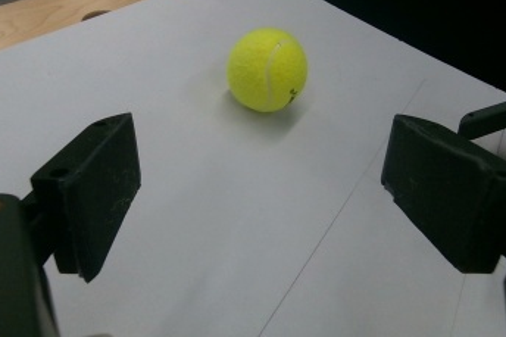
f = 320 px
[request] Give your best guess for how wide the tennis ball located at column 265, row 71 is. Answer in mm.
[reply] 62 millimetres
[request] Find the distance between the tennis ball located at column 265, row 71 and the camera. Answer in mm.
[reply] 237 millimetres
